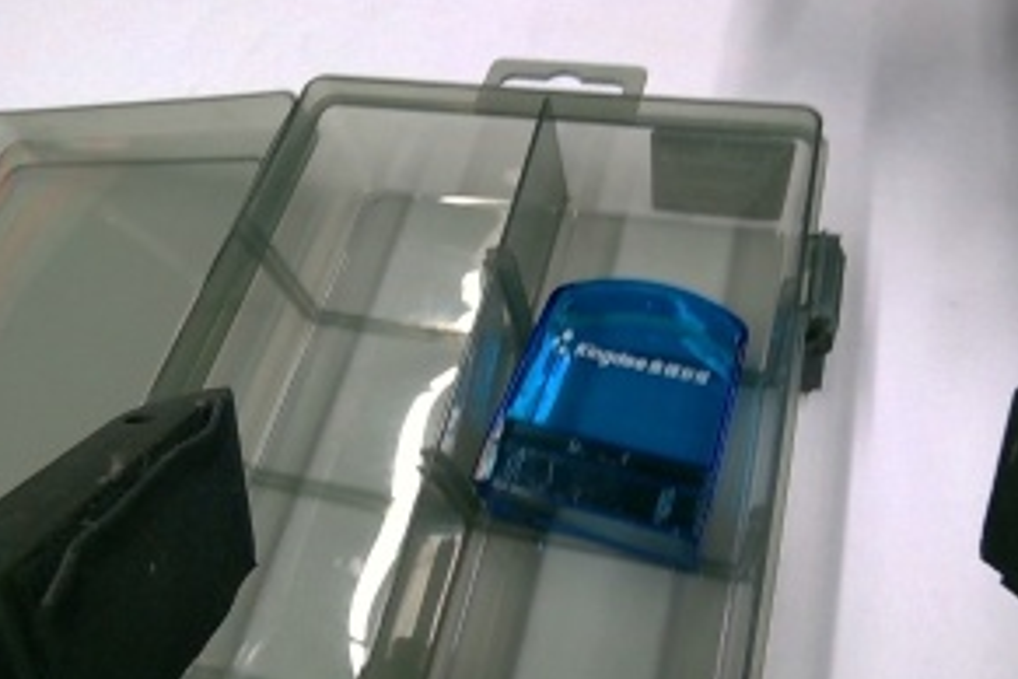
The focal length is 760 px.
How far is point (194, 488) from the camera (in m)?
0.079
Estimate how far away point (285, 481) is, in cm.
19.3
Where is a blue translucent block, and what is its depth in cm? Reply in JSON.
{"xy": [603, 456], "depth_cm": 16.0}
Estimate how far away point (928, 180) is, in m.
0.208
